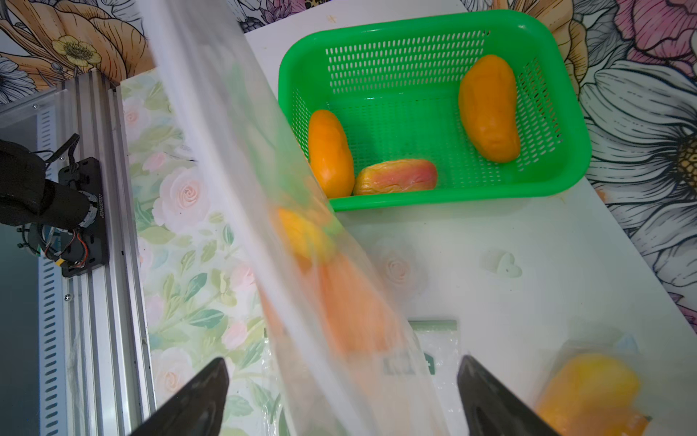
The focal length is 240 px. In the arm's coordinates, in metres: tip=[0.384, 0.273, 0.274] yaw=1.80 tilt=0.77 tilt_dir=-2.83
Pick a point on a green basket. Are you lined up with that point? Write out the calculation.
Green basket: at (383, 73)
Going straight down, the gripper lands at: (356, 325)
Gap right in the picture ≈ 0.046 m
Gap up in the picture ≈ 0.366 m
Picture right, in the arm's axes = (cos(yaw), sin(yaw)) = (cos(1.80), sin(1.80)) = (-0.227, 0.974)
Picture up, in the arm's axes = (-sin(yaw), cos(yaw)) = (-0.974, -0.227)
Move = gap right × picture right + gap up × picture up = 0.046 × (-0.227, 0.974) + 0.366 × (-0.974, -0.227) = (-0.367, -0.038) m
Goal = tip + move = (0.384, 0.273) + (-0.367, -0.038) = (0.017, 0.235) m
Distance to move = √((-0.367)² + (-0.038)²) = 0.369 m
Lined up (within 0.02 m)? 0.369 ≥ 0.02, so no
